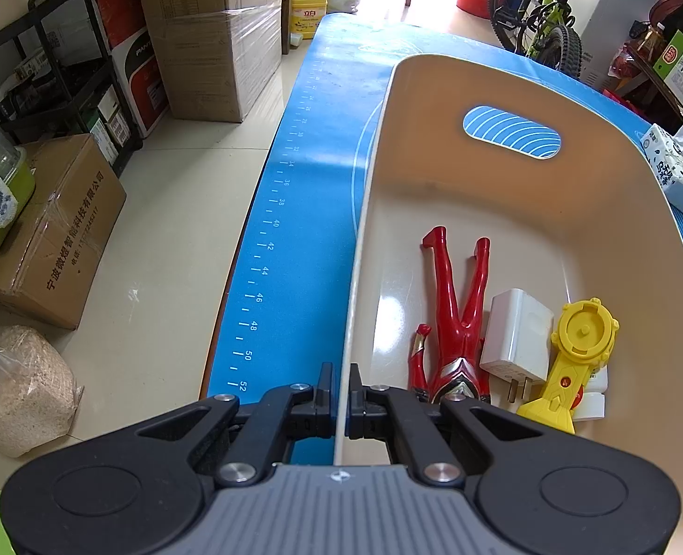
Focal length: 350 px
[request] between pixel (422, 81) and pixel (234, 97) which is further from camera
[reply] Probably pixel (234, 97).
[request] At what distance from the camera does the beige bin at (504, 85) appear?
[reply] 18.7 cm, roughly.
[request] Is there a white plug charger in this image? Yes or no?
[reply] Yes.
[request] Camera distance of pixel (284, 36)?
[reply] That's 104.9 cm.
[request] Point to the yellow toy, then give the depth in cm.
[reply] (579, 351), 17.4 cm
